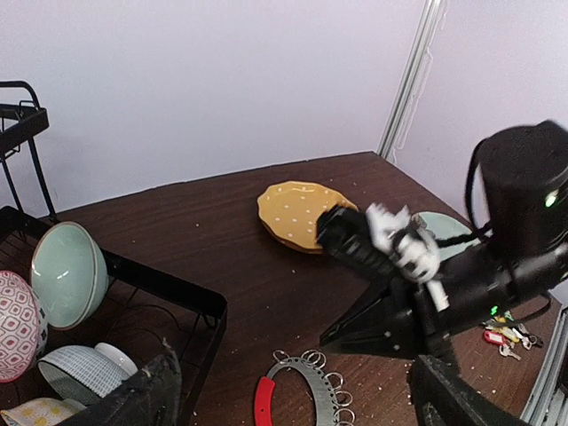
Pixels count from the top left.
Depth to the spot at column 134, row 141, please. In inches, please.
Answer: Approximately 18.3 inches
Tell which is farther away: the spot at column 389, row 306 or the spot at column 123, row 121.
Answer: The spot at column 123, row 121
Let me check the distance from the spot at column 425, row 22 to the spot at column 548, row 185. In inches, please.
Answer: Approximately 31.8 inches
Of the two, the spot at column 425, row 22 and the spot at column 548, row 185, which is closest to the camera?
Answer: The spot at column 548, row 185
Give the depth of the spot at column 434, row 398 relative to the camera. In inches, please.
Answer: Approximately 2.9 inches
